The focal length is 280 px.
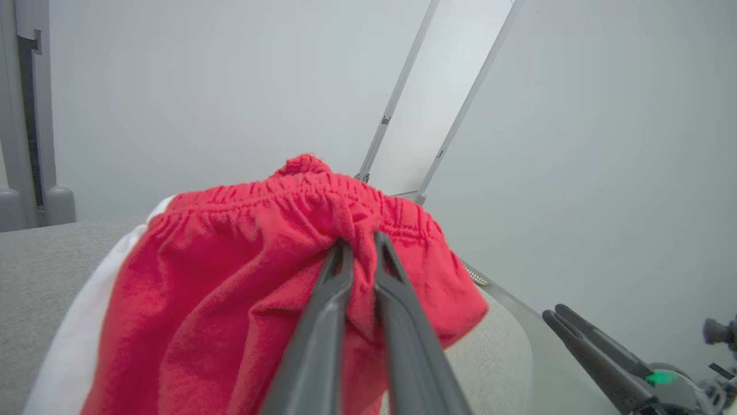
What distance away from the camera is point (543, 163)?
79.1 cm

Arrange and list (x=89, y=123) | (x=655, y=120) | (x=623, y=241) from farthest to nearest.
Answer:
(x=623, y=241) → (x=655, y=120) → (x=89, y=123)

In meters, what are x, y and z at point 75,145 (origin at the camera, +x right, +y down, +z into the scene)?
(-0.543, -0.139, 0.495)

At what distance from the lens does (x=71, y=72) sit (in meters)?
0.438

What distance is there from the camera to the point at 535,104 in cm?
77.8

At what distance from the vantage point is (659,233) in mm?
662

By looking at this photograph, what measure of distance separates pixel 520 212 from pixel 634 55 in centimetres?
45.8

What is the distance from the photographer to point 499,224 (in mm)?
886

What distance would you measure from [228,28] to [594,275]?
3.476 ft

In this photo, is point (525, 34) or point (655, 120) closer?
point (655, 120)

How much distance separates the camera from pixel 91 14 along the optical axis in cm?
41.5

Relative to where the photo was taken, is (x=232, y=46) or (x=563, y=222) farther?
(x=563, y=222)

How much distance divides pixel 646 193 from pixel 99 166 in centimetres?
121.0

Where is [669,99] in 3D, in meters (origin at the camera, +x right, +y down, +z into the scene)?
(0.687, -0.277, 0.605)

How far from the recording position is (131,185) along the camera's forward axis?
56.7 centimetres

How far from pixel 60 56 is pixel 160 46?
15.2cm

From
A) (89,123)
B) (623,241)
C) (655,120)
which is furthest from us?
(623,241)

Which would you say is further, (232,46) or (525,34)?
(525,34)

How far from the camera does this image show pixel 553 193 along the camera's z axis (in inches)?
30.99

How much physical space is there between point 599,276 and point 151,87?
1152 mm

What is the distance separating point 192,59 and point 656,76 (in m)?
1.009

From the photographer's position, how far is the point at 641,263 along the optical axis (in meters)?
0.694

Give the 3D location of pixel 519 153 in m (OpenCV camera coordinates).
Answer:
(0.441, -0.197, 0.823)
